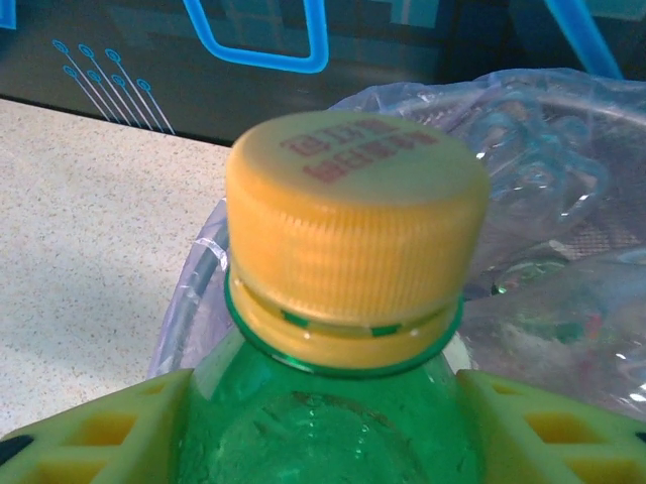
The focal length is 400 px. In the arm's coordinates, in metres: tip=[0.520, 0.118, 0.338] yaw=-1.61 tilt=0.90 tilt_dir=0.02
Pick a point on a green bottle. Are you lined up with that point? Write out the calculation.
Green bottle: pixel (333, 434)
Going straight down, the gripper lands at: (330, 392)
Offset right in the image ≈ 0.002 m
Offset up in the image ≈ -0.009 m
Image right, in the arm's axes = (cos(yaw), sin(yaw)) = (cos(-1.61), sin(-1.61)) = (-0.039, -0.999)
Image up, in the arm's axes = (-sin(yaw), cos(yaw)) = (0.999, -0.039)
Move = offset right × image right + offset up × image up = 0.002 × (-0.039, -0.999) + (-0.009) × (0.999, -0.039) = (-0.009, -0.002) m
Goal = tip + move = (0.520, 0.118) + (-0.009, -0.002) = (0.511, 0.116) m
Distance to move = √((-0.009)² + (-0.002)²) = 0.009 m
Lined up (within 0.02 m)? 0.009 < 0.02, so yes
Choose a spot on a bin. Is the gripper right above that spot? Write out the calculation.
Bin: pixel (565, 106)
Going straight down, the gripper lands at: (330, 392)
Offset right in the image ≈ 0.100 m
Offset up in the image ≈ 0.116 m
Image right, in the arm's axes = (cos(yaw), sin(yaw)) = (cos(-1.61), sin(-1.61)) = (-0.039, -0.999)
Image up, in the arm's axes = (-sin(yaw), cos(yaw)) = (0.999, -0.039)
Move = offset right × image right + offset up × image up = 0.100 × (-0.039, -0.999) + 0.116 × (0.999, -0.039) = (0.112, -0.104) m
Goal = tip + move = (0.520, 0.118) + (0.112, -0.104) = (0.632, 0.014) m
Distance to move = √(0.112² + (-0.104)²) = 0.153 m
Lined up (within 0.02 m)? 0.153 ≥ 0.02, so no
